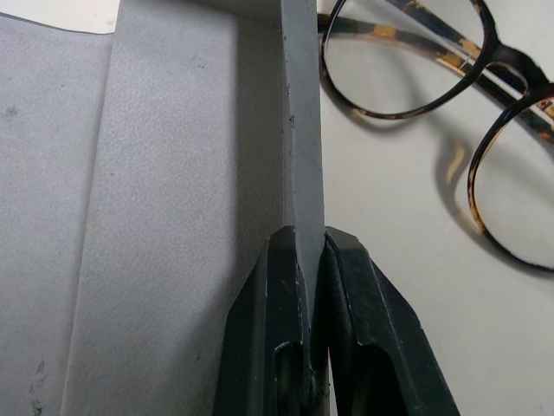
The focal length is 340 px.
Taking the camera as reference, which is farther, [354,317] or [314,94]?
[314,94]

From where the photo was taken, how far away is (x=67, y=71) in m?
0.119

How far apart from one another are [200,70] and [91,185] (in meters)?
0.057

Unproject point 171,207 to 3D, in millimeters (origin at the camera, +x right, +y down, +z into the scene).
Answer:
(-32, 0, 104)

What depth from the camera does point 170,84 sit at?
0.121 m

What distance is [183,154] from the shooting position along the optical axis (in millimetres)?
111

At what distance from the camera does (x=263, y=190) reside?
4.47 inches

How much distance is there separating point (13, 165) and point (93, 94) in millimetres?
34

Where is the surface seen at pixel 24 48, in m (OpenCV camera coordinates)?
(-0.090, -0.057, 0.120)

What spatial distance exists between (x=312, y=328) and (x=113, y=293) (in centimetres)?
5.4

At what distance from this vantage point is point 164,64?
0.124m

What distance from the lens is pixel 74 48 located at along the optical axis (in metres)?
0.123

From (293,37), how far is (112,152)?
0.065 meters

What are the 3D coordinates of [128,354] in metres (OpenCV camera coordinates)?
(-0.037, 0.037, 0.085)

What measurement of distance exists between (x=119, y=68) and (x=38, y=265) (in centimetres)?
7.1

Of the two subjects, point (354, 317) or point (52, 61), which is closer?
point (354, 317)

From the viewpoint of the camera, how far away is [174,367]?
0.285 feet

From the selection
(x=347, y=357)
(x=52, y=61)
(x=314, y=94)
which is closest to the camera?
(x=347, y=357)

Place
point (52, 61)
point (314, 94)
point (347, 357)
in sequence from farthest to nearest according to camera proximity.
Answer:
point (52, 61) → point (314, 94) → point (347, 357)

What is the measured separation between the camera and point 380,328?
0.201 feet

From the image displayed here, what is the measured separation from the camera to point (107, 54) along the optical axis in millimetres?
123
